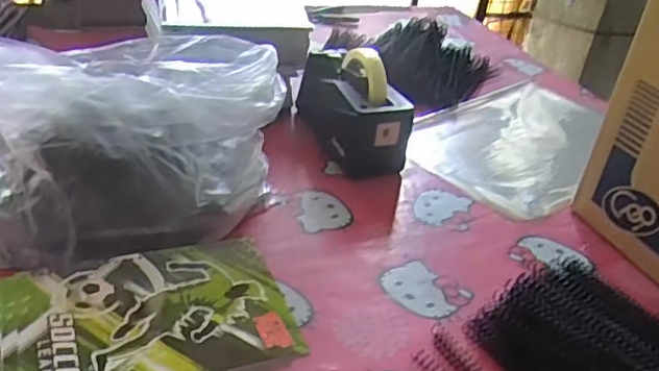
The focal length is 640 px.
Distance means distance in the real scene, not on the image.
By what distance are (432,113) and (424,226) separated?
0.995ft

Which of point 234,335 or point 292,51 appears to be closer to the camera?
point 234,335

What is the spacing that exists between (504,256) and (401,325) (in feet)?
0.549

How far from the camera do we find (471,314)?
58.1cm

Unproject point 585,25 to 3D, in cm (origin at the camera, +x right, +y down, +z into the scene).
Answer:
(85.3, -53.3, 213.8)

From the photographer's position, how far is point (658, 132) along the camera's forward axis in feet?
2.133

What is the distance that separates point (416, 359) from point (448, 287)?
0.356 ft

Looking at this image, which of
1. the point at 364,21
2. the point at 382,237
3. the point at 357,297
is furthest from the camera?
the point at 364,21

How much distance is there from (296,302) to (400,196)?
0.784 ft

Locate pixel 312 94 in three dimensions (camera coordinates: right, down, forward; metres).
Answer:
(-0.023, -0.124, 0.873)

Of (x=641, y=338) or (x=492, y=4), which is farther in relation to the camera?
(x=492, y=4)

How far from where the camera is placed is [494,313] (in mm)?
569

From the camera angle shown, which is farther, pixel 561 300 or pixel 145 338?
pixel 561 300

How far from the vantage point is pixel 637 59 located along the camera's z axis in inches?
26.27

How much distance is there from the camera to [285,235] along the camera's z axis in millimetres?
674

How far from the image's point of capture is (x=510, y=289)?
570 millimetres

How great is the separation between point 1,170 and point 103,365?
26.7 centimetres

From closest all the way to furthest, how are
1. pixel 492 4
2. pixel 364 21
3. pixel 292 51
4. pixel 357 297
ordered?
pixel 357 297
pixel 292 51
pixel 364 21
pixel 492 4

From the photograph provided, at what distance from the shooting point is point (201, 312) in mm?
502

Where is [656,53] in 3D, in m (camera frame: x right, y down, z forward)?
(0.328, -0.132, 0.644)

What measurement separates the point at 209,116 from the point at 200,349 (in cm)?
24.3

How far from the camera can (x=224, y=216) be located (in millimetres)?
614

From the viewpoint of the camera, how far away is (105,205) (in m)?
0.570
